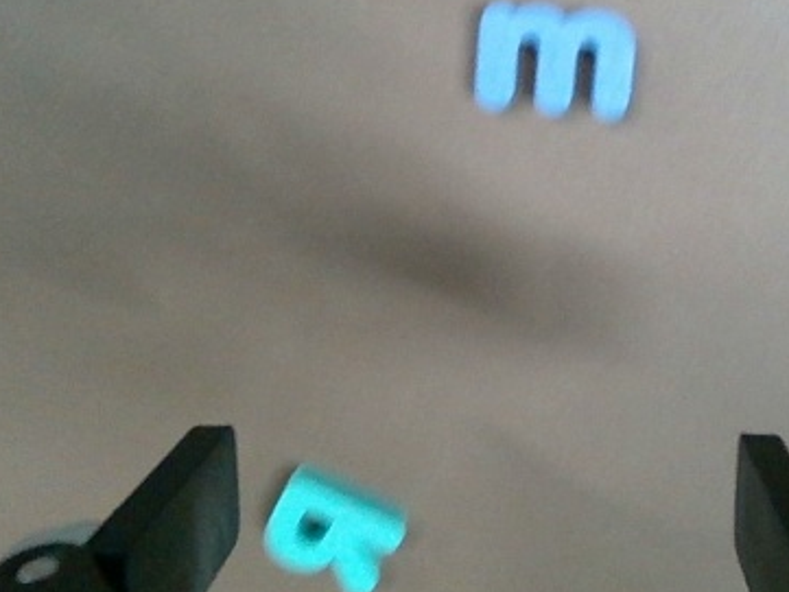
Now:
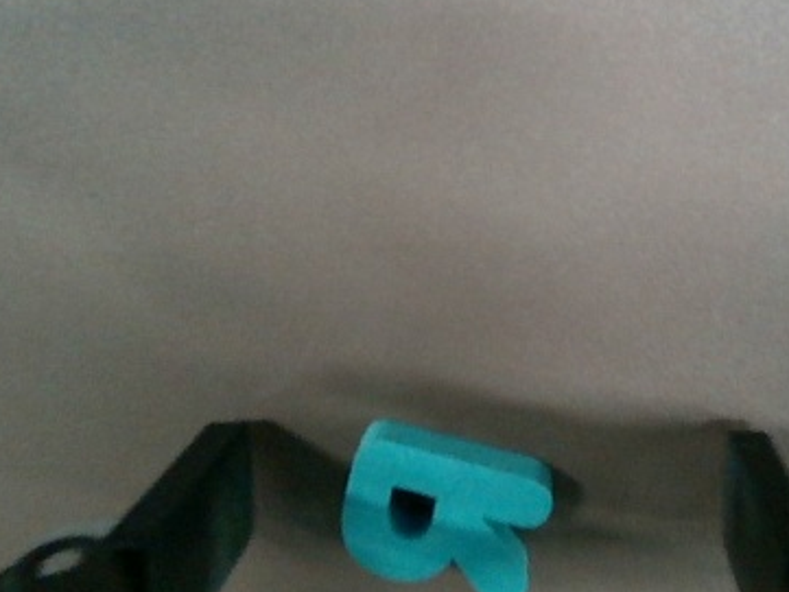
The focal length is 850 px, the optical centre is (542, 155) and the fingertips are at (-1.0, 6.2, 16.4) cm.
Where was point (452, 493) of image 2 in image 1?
[342, 523]
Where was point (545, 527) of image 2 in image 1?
[395, 552]
